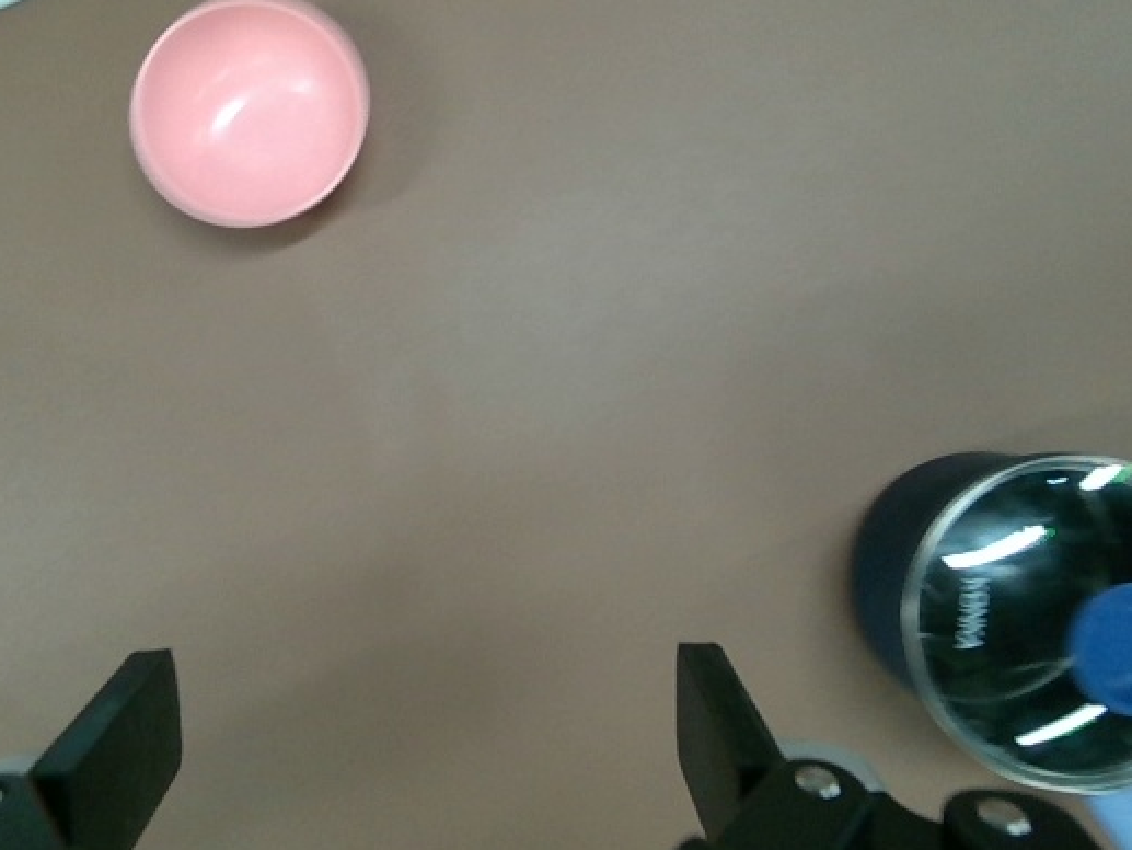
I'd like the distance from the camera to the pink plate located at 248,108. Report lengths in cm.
Looks like 53.9 cm.
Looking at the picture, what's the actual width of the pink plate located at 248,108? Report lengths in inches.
5.8 in or so.
